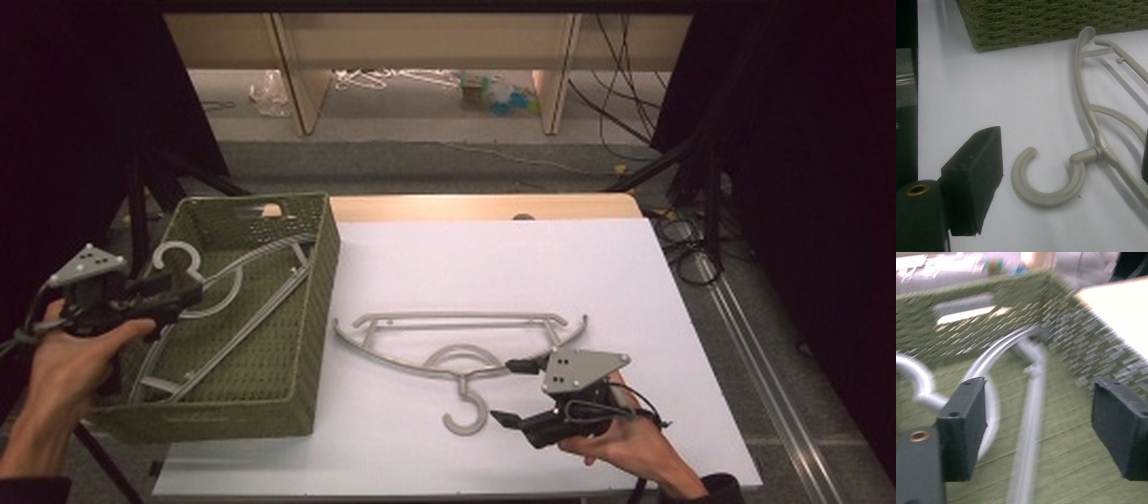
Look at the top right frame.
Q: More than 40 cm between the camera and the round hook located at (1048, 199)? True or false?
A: false
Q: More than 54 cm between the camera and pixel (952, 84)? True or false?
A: false
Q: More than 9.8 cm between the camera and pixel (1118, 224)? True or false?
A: true
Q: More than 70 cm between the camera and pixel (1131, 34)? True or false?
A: false
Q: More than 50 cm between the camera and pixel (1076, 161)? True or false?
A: false
